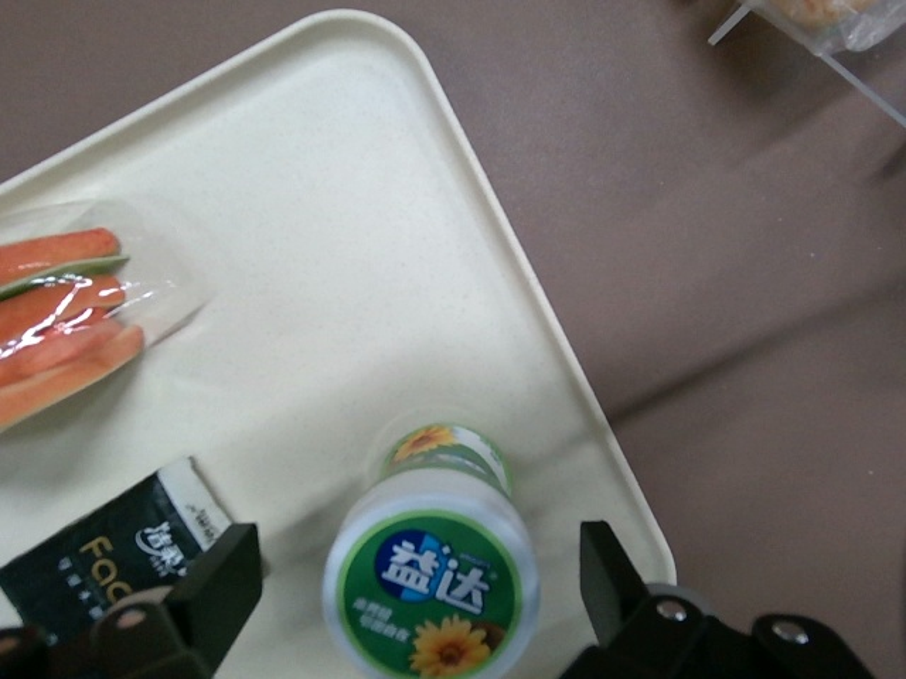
Advance the TCP 0.1 meters along its approach direction: would it remain short of the cream tray seen at (327,255)? True or false? false
Straight-line distance, gripper fingertips to the green gum seen at (429,580)? 0.024 meters
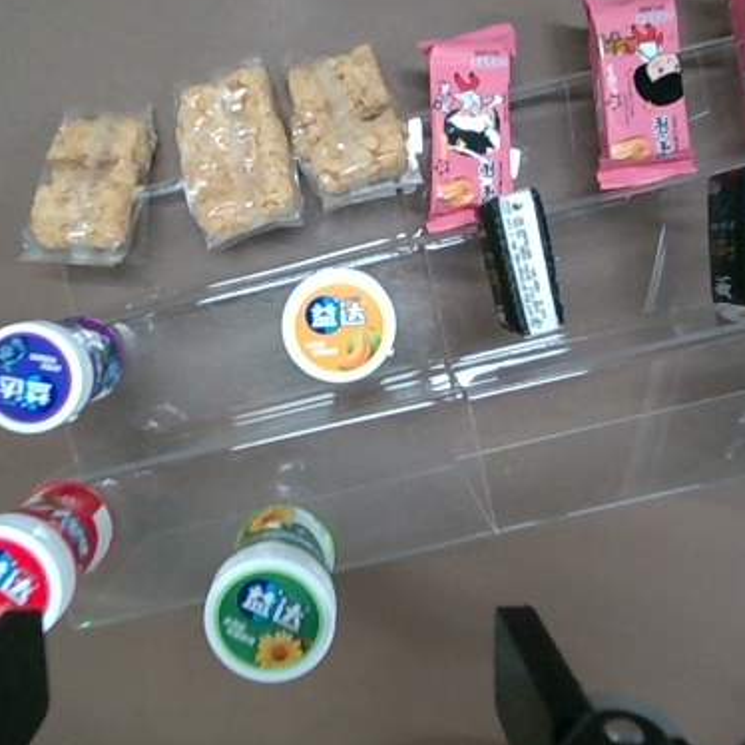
Advance the TCP 0.37 meters along its approach direction: would it remain short of the red-lidded bottle seen at (2,574)? True or false? false
Straight-line distance, gripper fingertips to the green gum seen at (273,604)? 0.167 meters
